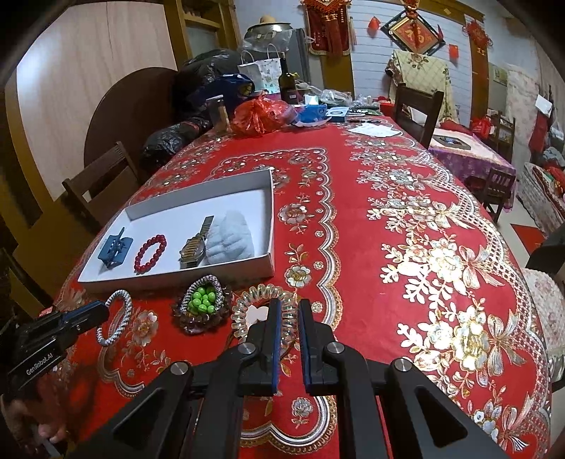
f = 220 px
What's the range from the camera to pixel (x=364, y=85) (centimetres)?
Roughly 198.0 centimetres.
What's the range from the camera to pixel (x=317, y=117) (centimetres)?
Roughly 64.9 centimetres.
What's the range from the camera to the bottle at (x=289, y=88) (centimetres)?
Roughly 79.5 centimetres.
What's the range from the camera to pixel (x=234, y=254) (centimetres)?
Roughly 22.9 centimetres.
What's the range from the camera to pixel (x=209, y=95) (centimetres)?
Roughly 72.6 centimetres.
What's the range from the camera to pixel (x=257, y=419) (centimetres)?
Roughly 13.5 centimetres.
